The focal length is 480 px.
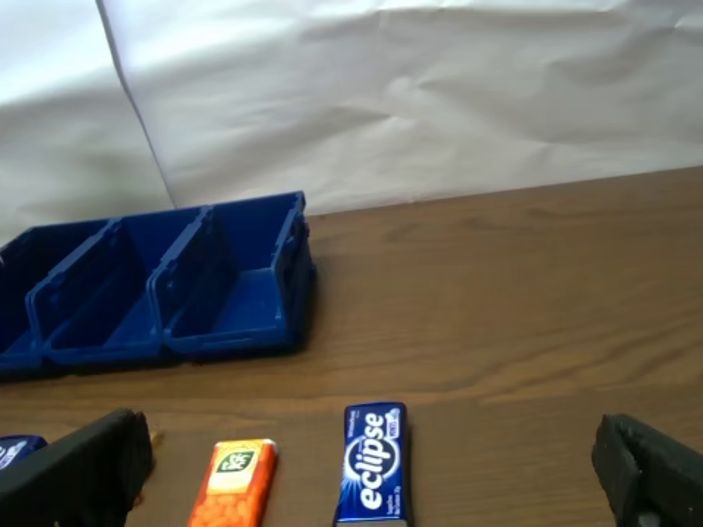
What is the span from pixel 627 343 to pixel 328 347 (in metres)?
0.23

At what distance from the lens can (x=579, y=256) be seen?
1.459ft

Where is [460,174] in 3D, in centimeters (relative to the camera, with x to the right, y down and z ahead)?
(13.5, -10.9, 58.5)

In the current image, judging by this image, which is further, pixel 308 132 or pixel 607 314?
pixel 308 132

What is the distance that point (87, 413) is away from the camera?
1.226 feet

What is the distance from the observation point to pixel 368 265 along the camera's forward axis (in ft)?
1.63

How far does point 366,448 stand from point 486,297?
200mm

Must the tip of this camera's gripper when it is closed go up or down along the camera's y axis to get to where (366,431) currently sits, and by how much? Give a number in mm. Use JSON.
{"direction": "down", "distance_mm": 65}

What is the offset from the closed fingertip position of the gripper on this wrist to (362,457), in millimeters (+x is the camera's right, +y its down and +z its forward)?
(1, 74, 161)

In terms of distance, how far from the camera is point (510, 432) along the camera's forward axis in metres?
0.29

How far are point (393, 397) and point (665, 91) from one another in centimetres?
48.3

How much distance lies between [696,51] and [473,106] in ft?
0.81

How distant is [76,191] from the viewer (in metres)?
0.63

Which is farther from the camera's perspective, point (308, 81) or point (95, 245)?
point (308, 81)

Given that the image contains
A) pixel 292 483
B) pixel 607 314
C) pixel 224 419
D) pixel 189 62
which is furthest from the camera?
pixel 189 62

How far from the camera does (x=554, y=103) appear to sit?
0.54 m

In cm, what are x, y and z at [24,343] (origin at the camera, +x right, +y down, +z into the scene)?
(-30.4, 7.5, 46.0)

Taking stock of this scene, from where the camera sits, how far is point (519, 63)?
51.7cm

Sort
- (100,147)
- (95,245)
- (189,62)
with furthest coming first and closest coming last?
(100,147), (189,62), (95,245)

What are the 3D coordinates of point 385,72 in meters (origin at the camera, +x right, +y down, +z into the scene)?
(0.038, -0.210, 0.526)

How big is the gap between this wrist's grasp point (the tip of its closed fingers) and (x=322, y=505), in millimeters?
201

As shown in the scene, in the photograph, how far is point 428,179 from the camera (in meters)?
0.59

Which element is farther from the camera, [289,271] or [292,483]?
[289,271]

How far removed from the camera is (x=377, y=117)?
552mm

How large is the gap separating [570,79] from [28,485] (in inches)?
23.25

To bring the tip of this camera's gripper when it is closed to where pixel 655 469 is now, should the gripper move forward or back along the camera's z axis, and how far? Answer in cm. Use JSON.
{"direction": "back", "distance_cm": 2.3}

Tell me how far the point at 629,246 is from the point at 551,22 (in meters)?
0.25
